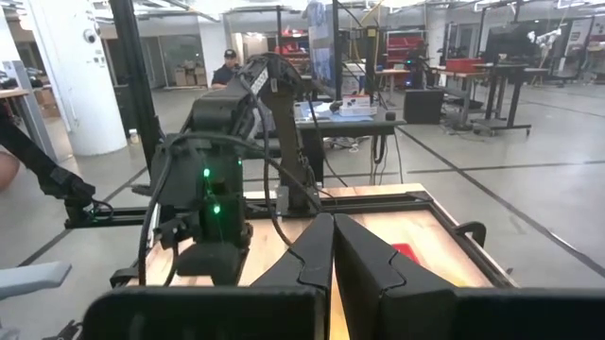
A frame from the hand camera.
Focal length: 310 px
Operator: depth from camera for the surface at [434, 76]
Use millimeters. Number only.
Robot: 4153
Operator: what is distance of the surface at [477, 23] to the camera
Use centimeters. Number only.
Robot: 397
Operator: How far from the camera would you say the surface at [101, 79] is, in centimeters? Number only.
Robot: 324
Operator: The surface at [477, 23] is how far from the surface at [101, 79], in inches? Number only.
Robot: 181
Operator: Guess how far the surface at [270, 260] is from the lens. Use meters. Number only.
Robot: 0.68
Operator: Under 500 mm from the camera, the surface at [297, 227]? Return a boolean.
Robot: False
